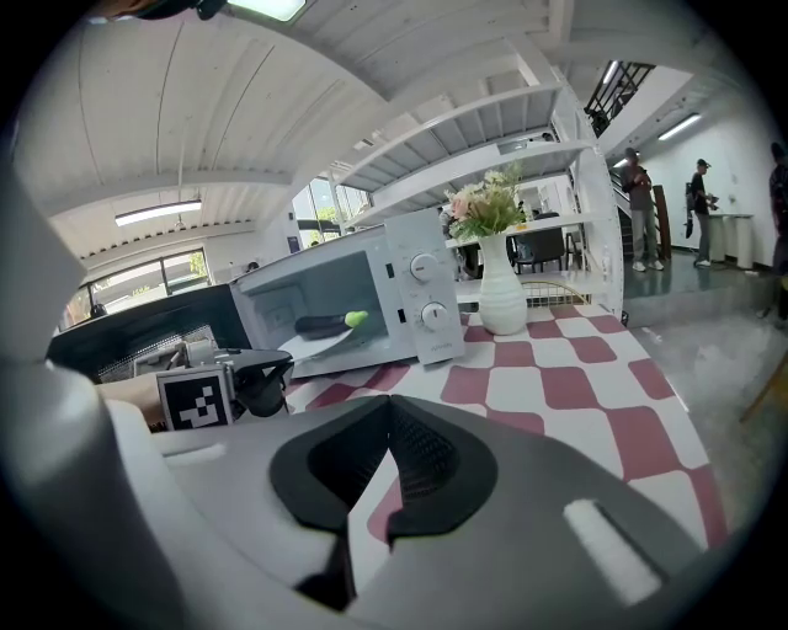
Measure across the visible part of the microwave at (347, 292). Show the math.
True size ≈ 23.0 cm
Endpoints: (330, 242), (371, 364)
Size in pixels = sqrt((371 - 330)^2 + (364 - 242)^2) = 129 px
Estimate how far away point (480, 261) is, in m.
1.745
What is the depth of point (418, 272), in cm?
25.5
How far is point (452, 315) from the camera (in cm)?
27.7
